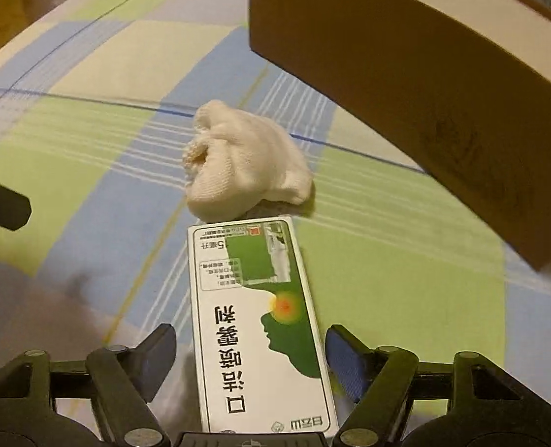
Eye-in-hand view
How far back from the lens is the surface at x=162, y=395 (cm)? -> That's 16.4 cm.
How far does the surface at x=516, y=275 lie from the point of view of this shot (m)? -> Roughly 0.215 m from the viewpoint.
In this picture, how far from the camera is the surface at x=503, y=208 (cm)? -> It's roughly 21.9 cm from the lens.
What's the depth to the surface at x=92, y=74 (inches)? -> Estimated at 13.1 in.
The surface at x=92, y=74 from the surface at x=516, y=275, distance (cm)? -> Straight line: 42.5 cm.
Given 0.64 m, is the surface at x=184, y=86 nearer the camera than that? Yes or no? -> Yes
